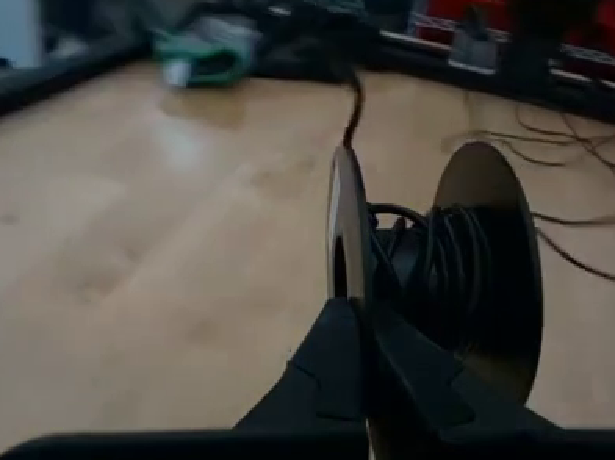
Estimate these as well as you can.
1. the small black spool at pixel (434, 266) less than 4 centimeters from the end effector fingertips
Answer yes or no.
Yes
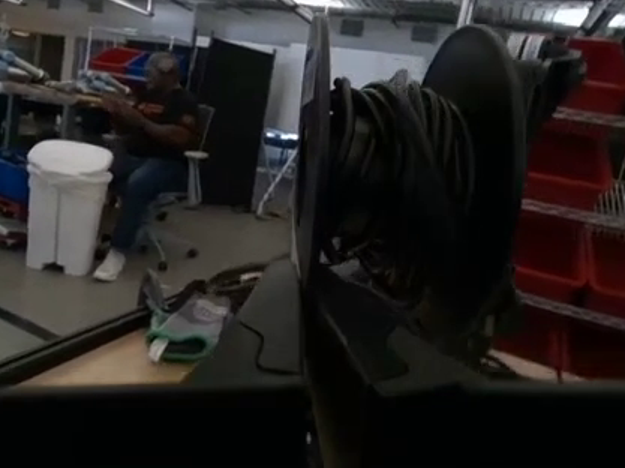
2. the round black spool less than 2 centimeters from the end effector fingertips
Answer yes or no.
No
